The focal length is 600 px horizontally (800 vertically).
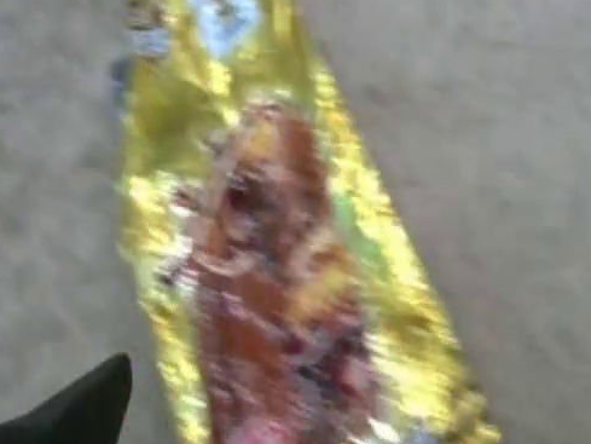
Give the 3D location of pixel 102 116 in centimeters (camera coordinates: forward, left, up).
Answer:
(20.2, 6.4, 2.6)

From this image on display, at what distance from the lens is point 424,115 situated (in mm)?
201

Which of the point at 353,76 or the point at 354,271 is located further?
the point at 353,76

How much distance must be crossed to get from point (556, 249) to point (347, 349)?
2.93 inches

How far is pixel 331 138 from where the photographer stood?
0.181m

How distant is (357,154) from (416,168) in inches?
0.94

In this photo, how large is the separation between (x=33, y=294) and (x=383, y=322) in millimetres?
102

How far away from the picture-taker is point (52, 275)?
17.9 centimetres

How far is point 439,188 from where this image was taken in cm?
18.9

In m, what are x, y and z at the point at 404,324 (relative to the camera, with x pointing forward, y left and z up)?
(0.158, -0.029, -0.021)

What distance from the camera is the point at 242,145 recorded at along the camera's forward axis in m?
0.178

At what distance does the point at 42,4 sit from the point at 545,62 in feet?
0.592

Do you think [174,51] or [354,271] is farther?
[174,51]

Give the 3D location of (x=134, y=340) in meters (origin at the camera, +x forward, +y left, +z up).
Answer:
(0.169, 0.045, -0.025)

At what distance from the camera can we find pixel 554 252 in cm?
17.9

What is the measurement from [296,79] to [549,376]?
0.100 meters

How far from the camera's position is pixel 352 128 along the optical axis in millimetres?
183

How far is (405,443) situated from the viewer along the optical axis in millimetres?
144

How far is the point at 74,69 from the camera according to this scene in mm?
210
